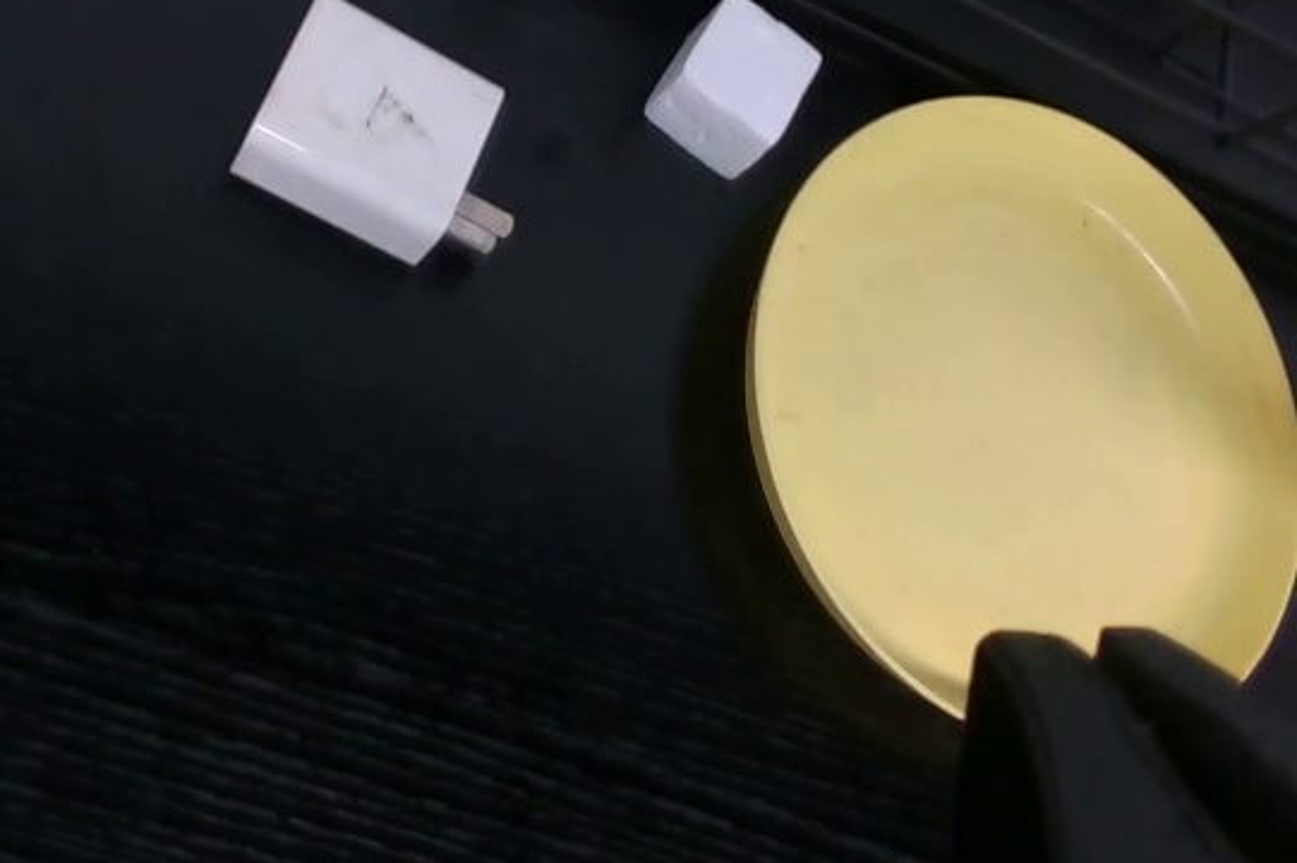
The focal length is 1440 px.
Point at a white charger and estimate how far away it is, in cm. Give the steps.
Pixel: (372, 125)
Endpoints: (353, 232), (443, 55)
Size in the image = sqrt((443 - 353)**2 + (232 - 55)**2) = 199 px
Real size ~ 5.2 cm
Distance from the camera = focal length * real size / size in the image = 1440 * 5.2 / 199 = 37.6 cm
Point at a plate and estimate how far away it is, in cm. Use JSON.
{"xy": [1022, 423], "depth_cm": 44.1}
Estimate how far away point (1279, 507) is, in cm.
45.7
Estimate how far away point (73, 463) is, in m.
0.337
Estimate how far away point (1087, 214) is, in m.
0.470
